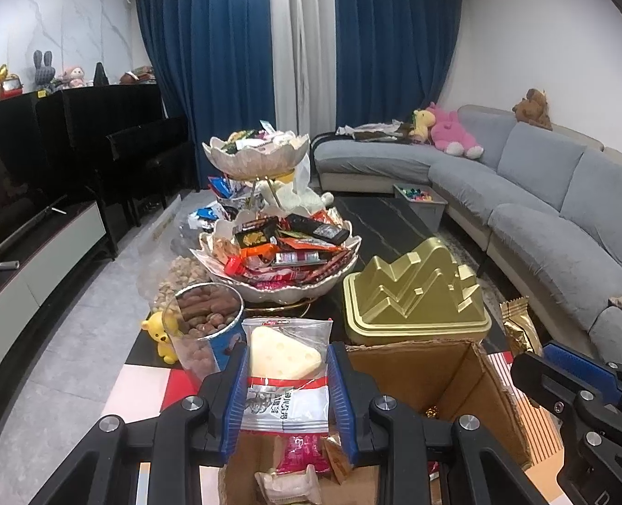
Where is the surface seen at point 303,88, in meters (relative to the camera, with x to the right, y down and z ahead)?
(-0.037, -1.419, 2.157)

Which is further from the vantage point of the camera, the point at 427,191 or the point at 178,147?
the point at 178,147

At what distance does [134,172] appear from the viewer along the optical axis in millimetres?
1609

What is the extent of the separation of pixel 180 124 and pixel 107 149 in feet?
3.56

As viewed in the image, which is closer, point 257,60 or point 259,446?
point 259,446

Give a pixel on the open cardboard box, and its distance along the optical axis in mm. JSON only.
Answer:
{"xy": [444, 371], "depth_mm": 262}

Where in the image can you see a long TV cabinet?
(15, 278)

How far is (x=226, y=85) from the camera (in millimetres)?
2058

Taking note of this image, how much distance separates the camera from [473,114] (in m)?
2.02

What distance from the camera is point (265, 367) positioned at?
11.1 centimetres

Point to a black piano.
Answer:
(116,131)

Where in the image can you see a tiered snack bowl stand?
(282, 283)

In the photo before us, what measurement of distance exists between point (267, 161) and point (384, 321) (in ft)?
0.99

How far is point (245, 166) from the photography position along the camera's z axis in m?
0.45

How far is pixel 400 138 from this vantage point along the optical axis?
6.507 feet

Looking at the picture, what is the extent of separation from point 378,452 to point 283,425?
0.04 meters

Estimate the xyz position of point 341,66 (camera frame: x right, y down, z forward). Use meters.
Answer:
(0.303, -1.656, 2.111)

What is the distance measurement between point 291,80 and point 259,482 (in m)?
2.56

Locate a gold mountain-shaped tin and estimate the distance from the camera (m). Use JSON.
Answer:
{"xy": [416, 297], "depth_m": 0.322}

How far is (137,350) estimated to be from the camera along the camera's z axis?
1.300 feet

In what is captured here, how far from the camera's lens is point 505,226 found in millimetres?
989

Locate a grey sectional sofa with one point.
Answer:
(568,196)

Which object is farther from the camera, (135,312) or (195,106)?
(195,106)
